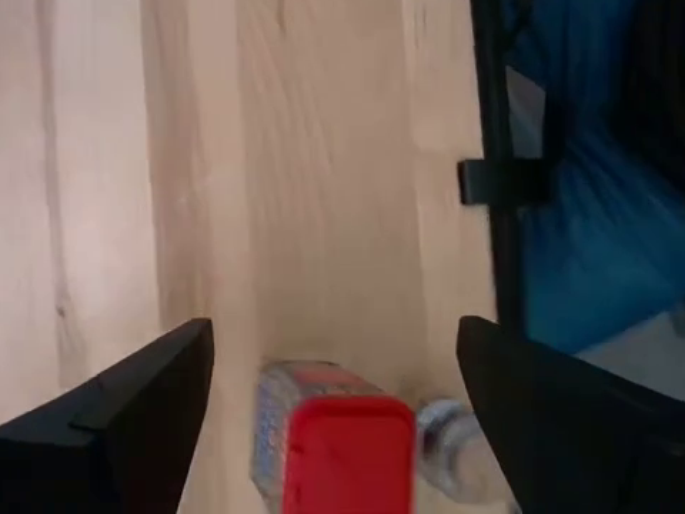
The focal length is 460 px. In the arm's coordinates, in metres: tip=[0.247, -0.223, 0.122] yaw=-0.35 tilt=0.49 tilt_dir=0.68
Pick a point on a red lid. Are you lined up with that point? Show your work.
Red lid: pixel (350, 430)
Going straight down, the gripper lands at: (240, 316)
Offset right in the image ≈ 0.023 m
Offset up in the image ≈ -0.035 m
Image right, in the arm's axes = (cos(yaw), sin(yaw)) = (cos(-0.35), sin(-0.35)) = (0.939, -0.343)
Image up, in the arm's axes = (-sin(yaw), cos(yaw)) = (0.343, 0.939)
Move = offset right × image right + offset up × image up = 0.023 × (0.939, -0.343) + (-0.035) × (0.343, 0.939) = (0.010, -0.041) m
Target = tip + move = (0.247, -0.223) + (0.010, -0.041) = (0.257, -0.264) m
Distance to move = √(0.010² + (-0.041)²) = 0.042 m
Lined up (within 0.02 m)? 0.042 ≥ 0.02, so no
